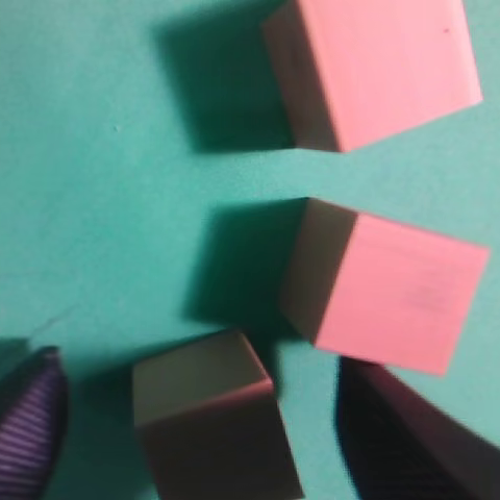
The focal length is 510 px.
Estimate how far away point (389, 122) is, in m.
0.098
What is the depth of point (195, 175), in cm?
12.5
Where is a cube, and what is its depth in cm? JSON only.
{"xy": [378, 291], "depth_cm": 10.6}
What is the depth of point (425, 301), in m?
0.108
